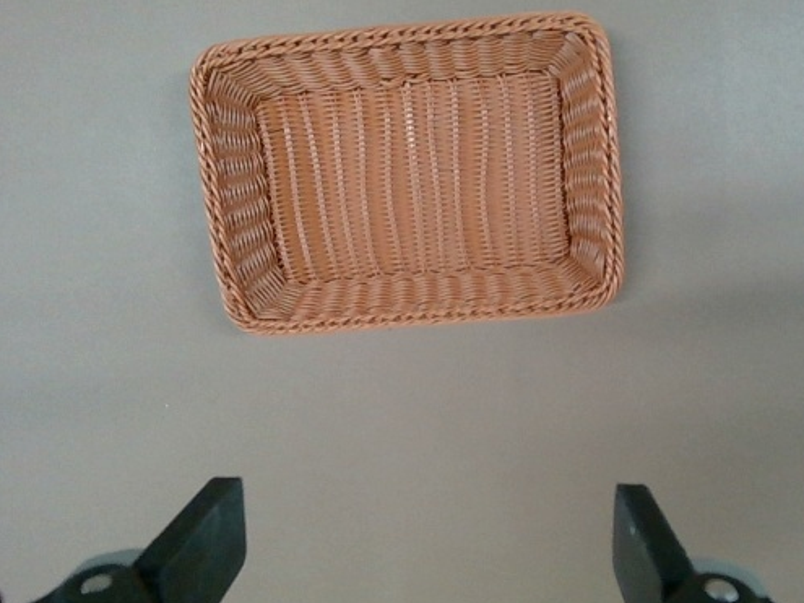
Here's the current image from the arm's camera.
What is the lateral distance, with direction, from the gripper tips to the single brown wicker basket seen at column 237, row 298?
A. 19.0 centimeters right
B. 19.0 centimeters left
B. 19.0 centimeters left
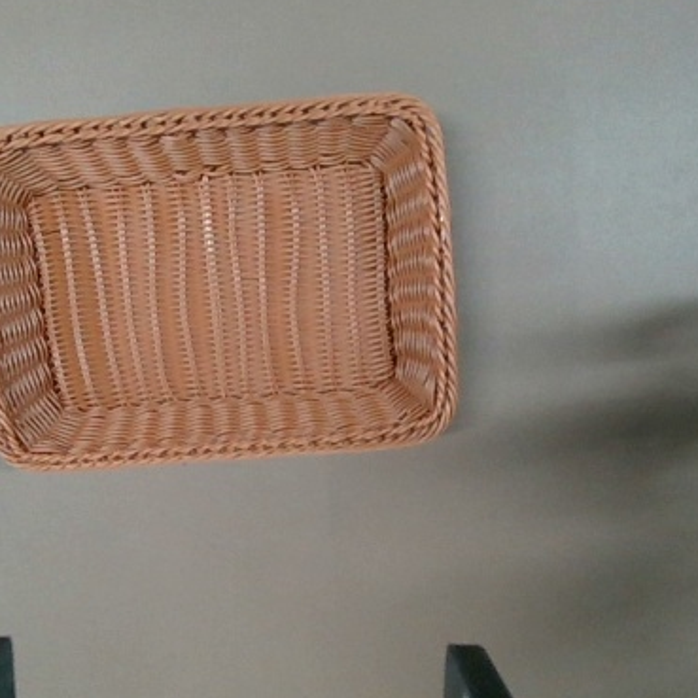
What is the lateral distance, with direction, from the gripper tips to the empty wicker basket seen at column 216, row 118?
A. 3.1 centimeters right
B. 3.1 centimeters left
B. 3.1 centimeters left
